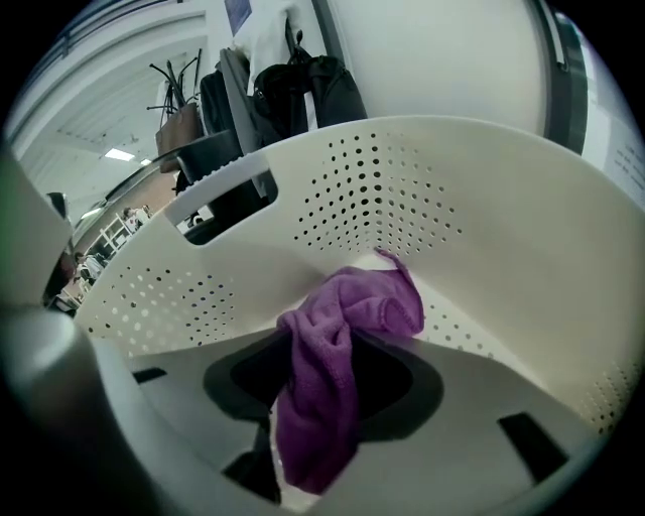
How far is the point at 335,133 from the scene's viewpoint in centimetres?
9.6

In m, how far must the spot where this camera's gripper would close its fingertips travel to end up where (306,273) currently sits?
0.053

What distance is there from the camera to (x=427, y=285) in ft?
0.432

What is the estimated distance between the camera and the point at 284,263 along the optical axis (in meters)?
0.129

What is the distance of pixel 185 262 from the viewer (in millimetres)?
86

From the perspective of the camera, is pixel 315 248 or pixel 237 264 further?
pixel 315 248

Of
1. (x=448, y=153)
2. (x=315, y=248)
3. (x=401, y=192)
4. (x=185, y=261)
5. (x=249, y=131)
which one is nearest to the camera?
(x=448, y=153)

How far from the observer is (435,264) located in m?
0.114

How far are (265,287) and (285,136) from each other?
0.361 m

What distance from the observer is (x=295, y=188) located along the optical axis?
4.16 inches

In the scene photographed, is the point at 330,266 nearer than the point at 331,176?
No

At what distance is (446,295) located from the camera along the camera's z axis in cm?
11.7

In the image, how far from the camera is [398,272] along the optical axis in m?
0.149

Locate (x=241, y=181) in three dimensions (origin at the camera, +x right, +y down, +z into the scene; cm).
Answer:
(-5.2, -4.8, 8.6)

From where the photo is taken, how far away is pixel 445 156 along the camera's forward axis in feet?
0.214

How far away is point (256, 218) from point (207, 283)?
0.064 metres

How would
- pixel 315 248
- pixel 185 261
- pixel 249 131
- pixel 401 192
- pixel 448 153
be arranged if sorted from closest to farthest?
pixel 448 153
pixel 185 261
pixel 401 192
pixel 315 248
pixel 249 131

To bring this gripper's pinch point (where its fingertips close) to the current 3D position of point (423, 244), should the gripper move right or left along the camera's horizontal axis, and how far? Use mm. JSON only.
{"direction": "right", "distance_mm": 93}

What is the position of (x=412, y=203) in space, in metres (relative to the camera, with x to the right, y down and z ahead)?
(0.071, -0.041, 0.104)

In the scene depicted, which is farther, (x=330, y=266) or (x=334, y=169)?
(x=330, y=266)

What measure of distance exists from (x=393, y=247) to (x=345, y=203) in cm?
6.8

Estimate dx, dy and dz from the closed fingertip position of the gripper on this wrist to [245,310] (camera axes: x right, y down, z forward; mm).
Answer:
(-63, -2, 20)

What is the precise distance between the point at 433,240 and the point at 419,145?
0.230 ft

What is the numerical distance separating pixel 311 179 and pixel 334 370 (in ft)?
0.432

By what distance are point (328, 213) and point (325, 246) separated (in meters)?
0.032

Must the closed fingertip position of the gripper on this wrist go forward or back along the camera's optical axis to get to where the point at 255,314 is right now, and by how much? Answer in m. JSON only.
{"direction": "forward", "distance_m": 0.028}

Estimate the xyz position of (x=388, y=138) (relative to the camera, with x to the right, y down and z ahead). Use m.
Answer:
(0.049, -0.086, 0.090)
